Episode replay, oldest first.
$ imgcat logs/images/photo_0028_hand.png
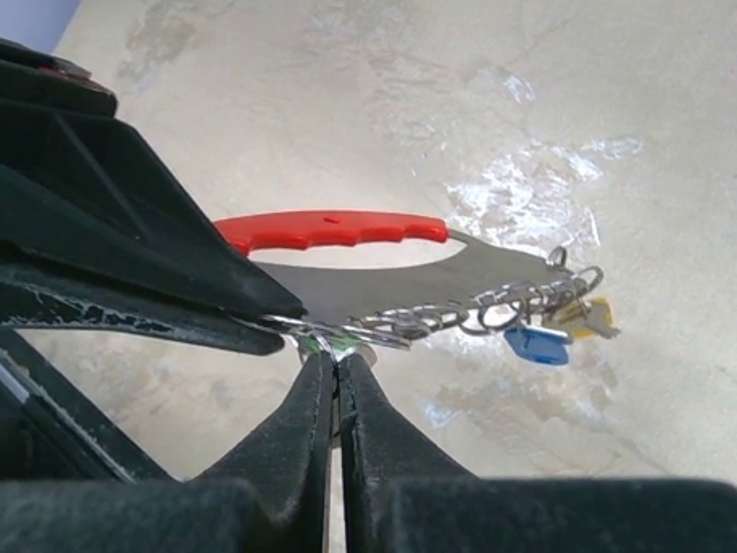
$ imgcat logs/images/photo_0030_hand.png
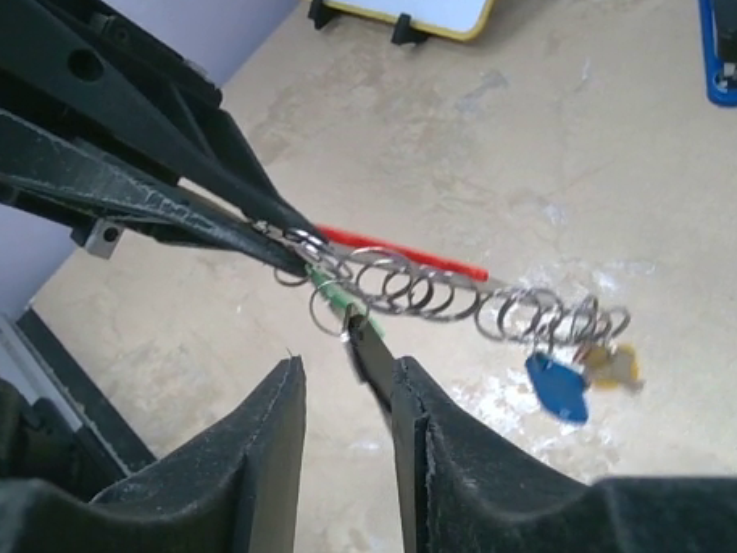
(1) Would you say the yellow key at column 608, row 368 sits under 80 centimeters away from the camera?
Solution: yes
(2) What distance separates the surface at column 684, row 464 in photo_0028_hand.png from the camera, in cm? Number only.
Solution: 31.5
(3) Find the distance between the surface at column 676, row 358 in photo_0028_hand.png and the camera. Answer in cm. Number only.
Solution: 33.1
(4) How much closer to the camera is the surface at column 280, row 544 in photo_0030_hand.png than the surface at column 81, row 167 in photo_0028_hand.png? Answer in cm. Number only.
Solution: 5.1
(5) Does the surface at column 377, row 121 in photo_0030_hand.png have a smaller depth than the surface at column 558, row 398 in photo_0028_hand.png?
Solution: no
